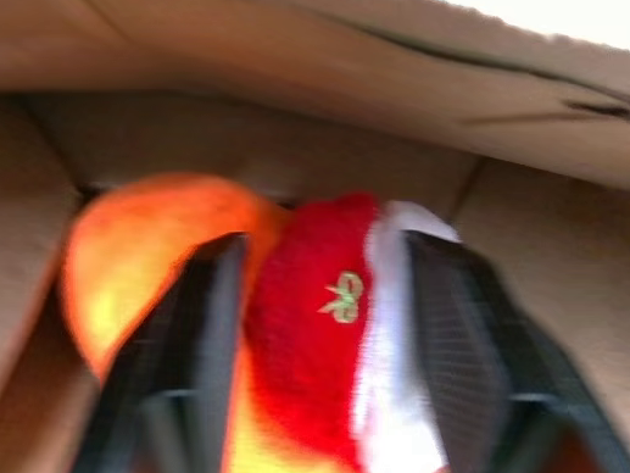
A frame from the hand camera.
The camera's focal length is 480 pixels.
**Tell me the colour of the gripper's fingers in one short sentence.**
The gripper's fingers are black.

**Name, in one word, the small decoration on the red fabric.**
Bow

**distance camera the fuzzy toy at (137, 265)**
Around 10.6 cm.

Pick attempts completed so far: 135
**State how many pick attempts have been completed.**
135 pick attempts

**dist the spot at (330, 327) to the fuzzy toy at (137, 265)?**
Around 4.5 cm.

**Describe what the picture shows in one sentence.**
A dark gripper reaches towards soft-looking orange, red and white items against a brown surface.

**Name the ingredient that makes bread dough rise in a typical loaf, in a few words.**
Yeast

